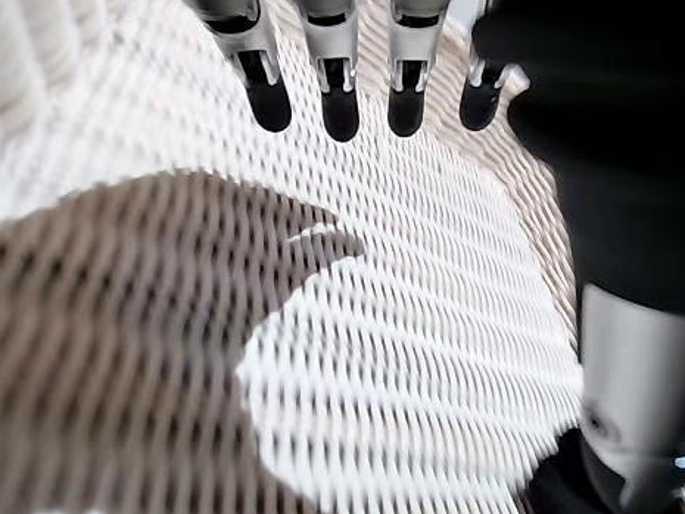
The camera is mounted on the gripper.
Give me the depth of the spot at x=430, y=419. 168 mm
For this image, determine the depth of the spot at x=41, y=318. 109 mm
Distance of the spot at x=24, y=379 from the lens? 101 mm
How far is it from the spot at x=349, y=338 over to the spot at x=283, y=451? 49 mm
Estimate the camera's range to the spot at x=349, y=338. 164 mm
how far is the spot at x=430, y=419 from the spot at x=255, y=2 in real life 142 mm
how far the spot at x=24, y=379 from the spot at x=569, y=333 268 mm
